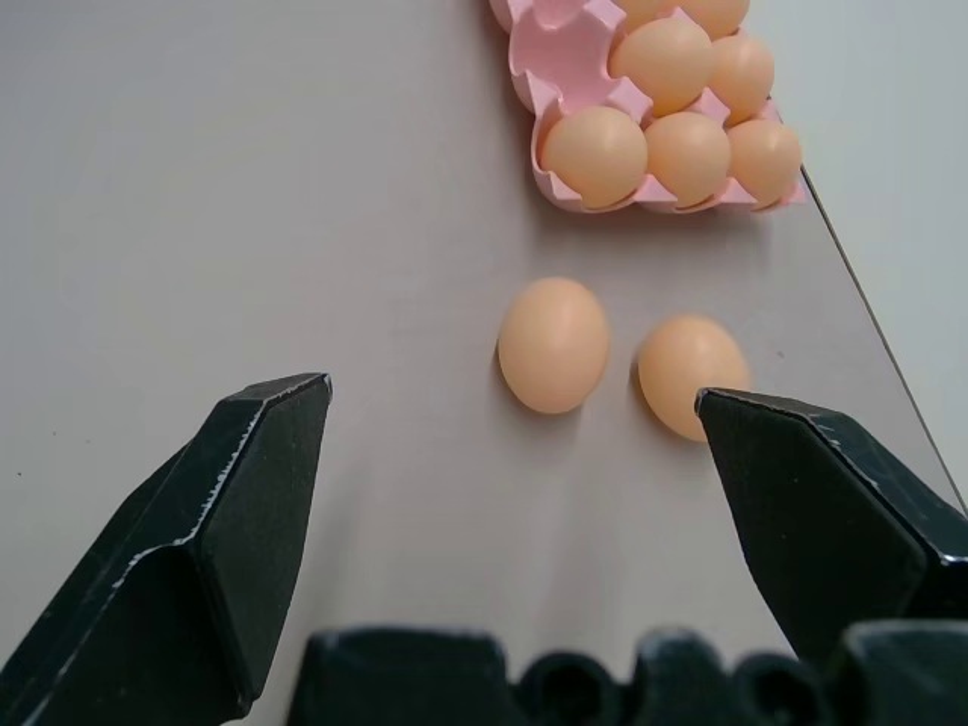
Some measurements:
The breadth of the pale orange egg at pixel [667, 56] is about 4 centimetres.
The depth at the pale orange egg at pixel [667, 56] is 25 centimetres.
In camera coordinates, the egg carton at pixel [563, 38] has a depth of 24 centimetres.
